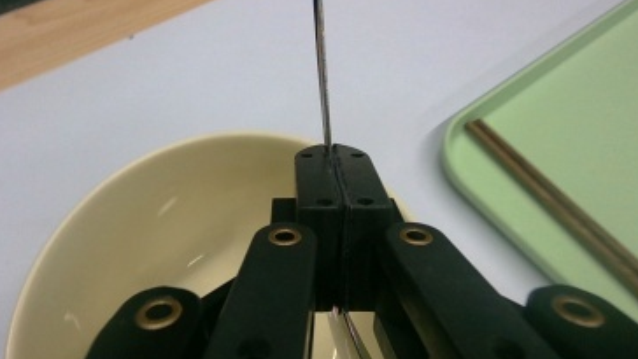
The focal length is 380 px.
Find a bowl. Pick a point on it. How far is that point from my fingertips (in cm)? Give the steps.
Where the fingertips would meet: at (321, 178), depth: about 10.8 cm
Bowl: at (135, 230), depth: about 14.2 cm
Forward = object depth - fingertip depth = 14.2 - 10.8 = 3.4 cm
Right of the fingertips: about -6.8 cm
Down from the fingertips: about 1.8 cm
Distance = sqrt(forward^2 + right^2 + down^2) = sqrt(3.4^2 + (-6.8)^2 + 1.8^2) = 7.8 cm
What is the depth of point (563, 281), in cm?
18.2
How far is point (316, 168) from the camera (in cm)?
10.2
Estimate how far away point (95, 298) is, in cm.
13.3
